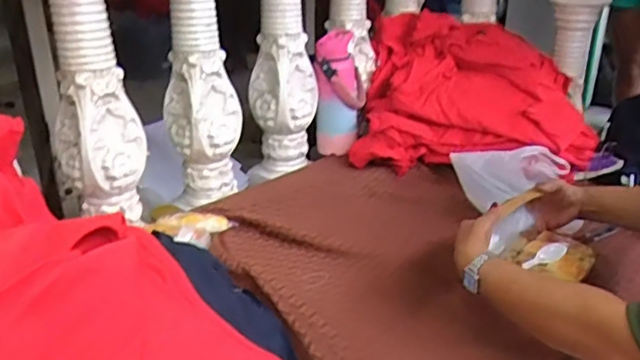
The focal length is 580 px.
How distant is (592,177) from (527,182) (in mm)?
213

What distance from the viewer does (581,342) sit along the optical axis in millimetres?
625

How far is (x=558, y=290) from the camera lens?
66.5cm

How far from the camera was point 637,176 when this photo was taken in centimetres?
109.9

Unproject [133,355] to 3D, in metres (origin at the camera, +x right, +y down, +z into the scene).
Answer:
(-0.122, 0.115, 0.383)

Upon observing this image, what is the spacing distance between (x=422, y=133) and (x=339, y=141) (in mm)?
182

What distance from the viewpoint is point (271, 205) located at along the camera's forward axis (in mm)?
1116

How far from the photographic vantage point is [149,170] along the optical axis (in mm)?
1363

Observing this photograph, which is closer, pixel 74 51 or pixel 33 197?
pixel 33 197

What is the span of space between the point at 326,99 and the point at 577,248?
0.578 m

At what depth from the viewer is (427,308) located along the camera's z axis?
0.822 m

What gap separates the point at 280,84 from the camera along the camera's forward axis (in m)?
1.172

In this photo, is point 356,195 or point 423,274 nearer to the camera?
point 423,274

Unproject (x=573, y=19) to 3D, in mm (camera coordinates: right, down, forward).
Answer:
(596, -378, 1375)

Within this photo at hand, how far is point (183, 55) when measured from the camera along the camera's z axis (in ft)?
3.356

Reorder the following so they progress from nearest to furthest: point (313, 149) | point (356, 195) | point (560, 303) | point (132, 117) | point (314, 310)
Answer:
point (560, 303) < point (314, 310) < point (132, 117) < point (356, 195) < point (313, 149)

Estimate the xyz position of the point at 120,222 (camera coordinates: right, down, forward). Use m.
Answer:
(-0.168, 0.036, 0.494)

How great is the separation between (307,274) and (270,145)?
411 millimetres

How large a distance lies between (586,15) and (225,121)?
88.5cm

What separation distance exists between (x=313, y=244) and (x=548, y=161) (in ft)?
1.612

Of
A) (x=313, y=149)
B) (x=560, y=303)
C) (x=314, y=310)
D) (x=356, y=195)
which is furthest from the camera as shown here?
(x=313, y=149)

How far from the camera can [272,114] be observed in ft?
3.901

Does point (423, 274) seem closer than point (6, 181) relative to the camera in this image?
No
